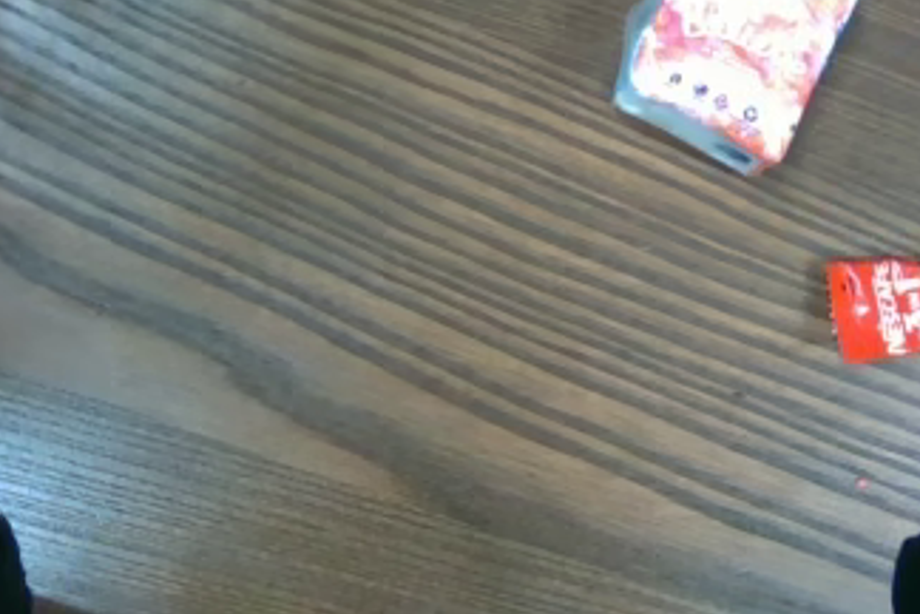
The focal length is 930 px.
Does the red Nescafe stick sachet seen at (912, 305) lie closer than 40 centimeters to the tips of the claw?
Yes
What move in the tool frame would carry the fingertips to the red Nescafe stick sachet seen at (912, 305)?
Right 14.1 centimeters, down 7.8 centimeters, forward 18.9 centimeters
